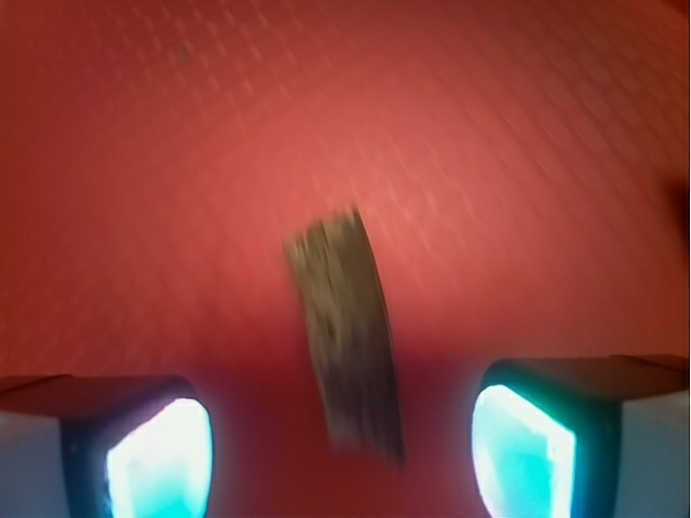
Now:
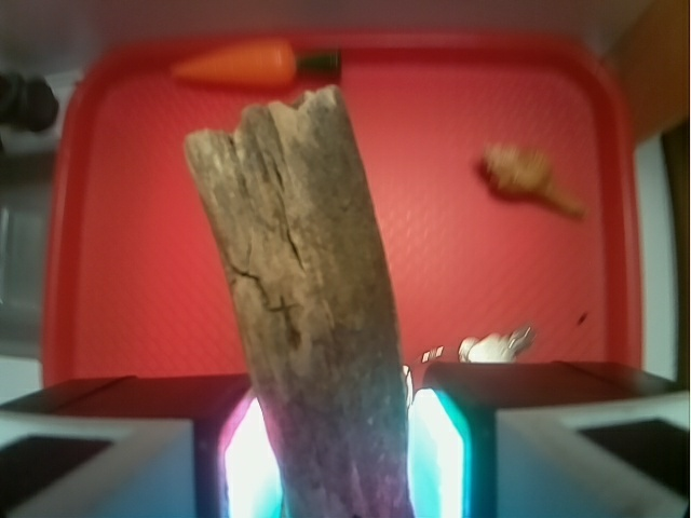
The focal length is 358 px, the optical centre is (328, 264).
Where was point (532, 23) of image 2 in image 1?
out of view
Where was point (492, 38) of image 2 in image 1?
out of view
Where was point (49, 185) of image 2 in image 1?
out of view
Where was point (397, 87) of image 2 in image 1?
out of view
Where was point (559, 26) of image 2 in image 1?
out of view
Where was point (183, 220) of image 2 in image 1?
[32, 196]
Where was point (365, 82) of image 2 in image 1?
out of view
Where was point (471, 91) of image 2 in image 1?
out of view
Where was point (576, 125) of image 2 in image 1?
out of view
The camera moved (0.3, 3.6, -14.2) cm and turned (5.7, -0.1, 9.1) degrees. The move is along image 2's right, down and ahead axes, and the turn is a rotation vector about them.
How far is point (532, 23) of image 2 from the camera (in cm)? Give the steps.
Same point in image 1: out of view, so can't triangulate
Estimated depth ≈ 23.7 cm
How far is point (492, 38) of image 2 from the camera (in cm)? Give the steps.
Same point in image 1: out of view, so can't triangulate
Estimated depth ≈ 24.0 cm
